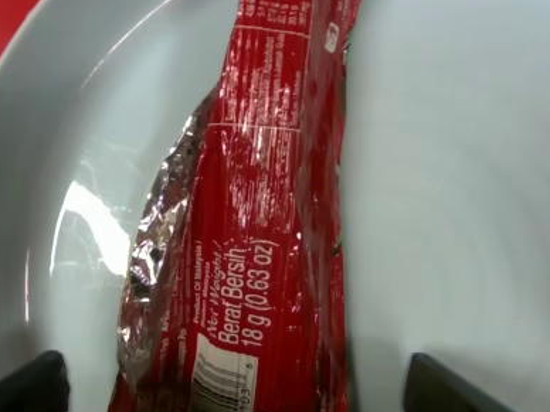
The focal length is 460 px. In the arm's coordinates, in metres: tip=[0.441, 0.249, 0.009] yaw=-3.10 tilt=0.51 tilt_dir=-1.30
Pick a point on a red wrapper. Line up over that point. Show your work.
Red wrapper: at (231, 388)
Spot straight below the gripper: (234, 374)
Gap right in the image ≈ 0.001 m
Gap up in the image ≈ 0.000 m
Image right, in the arm's axes = (cos(yaw), sin(yaw)) = (cos(-3.10), sin(-3.10)) = (-0.999, -0.042)
Image up, in the arm's axes = (-sin(yaw), cos(yaw)) = (0.042, -0.999)
Move = gap right × image right + gap up × image up = 0.001 × (-0.999, -0.042) + 0.000 × (0.042, -0.999) = (-0.001, 0.000) m
New position = tip + move = (0.441, 0.249) + (-0.001, 0.000) = (0.440, 0.249) m
Length of the move = √((-0.001)² + 0.000²) = 0.001 m
Lined up already (within 0.02 m)? 0.001 < 0.02, so yes
